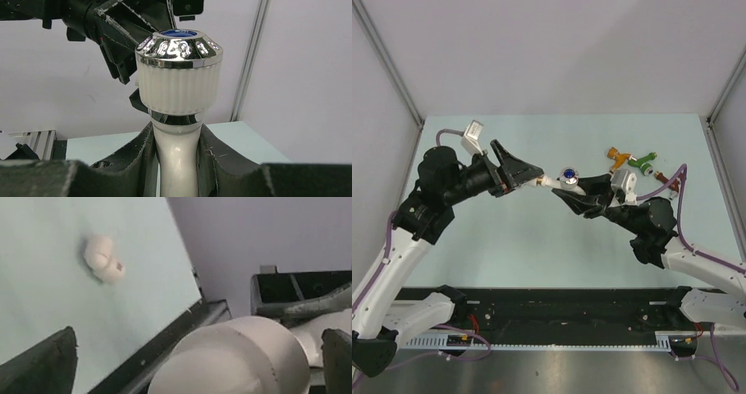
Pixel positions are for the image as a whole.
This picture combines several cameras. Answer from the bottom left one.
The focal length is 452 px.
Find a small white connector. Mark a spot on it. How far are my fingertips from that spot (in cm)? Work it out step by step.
Where the fingertips would meet: at (198, 337), depth ≈ 14.9 cm
Small white connector: at (104, 257), depth ≈ 61.0 cm
Ahead = object depth - fingertip depth = 61.0 - 14.9 = 46.1 cm
Right of the fingertips ≈ -13.2 cm
Down from the fingertips ≈ -5.4 cm
Distance = sqrt(ahead^2 + right^2 + down^2) = sqrt(46.1^2 + (-13.2)^2 + (-5.4)^2) = 48.3 cm
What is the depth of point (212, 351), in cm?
12.5
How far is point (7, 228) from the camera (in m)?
0.523
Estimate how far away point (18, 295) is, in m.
0.517
